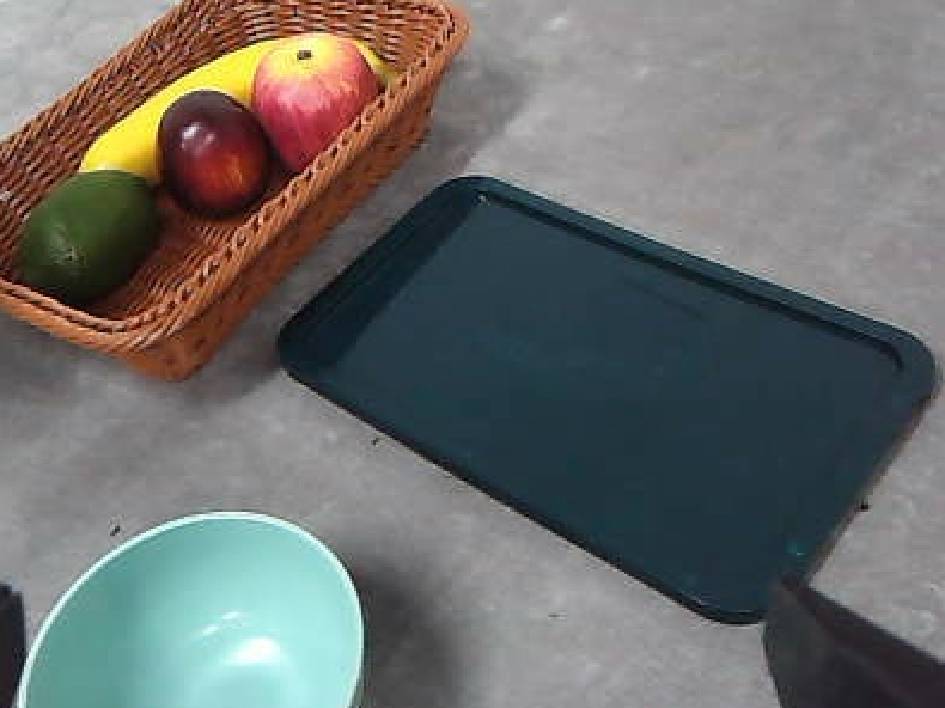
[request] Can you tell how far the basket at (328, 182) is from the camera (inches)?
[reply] 21.1 in, roughly.
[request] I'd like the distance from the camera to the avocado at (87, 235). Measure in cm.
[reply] The depth is 54.3 cm.
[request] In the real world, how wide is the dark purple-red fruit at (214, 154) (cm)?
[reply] Roughly 5.8 cm.
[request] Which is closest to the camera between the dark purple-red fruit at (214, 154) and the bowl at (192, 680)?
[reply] Pretty sure it's the bowl.
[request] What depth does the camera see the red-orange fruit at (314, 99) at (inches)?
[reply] Estimated at 22.3 in.
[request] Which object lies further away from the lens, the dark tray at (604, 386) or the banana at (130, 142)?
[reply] The banana is further away.
